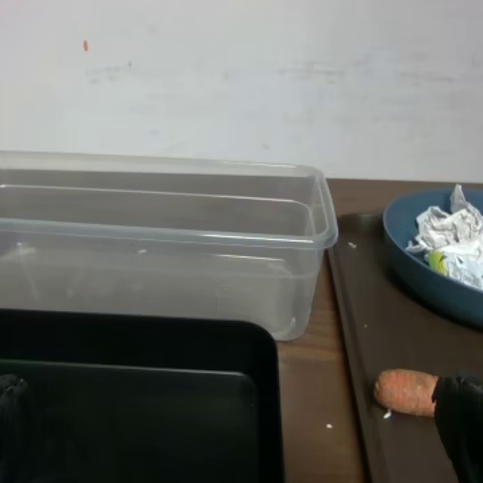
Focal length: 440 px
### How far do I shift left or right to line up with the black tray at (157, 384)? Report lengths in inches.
Left 2.0 in

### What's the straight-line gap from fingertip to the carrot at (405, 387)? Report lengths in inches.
8.3 in

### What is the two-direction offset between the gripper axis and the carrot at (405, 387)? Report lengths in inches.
Right 4.3 in; down 5.0 in

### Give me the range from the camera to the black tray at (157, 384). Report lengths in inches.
11.7 in

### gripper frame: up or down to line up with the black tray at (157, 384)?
Down

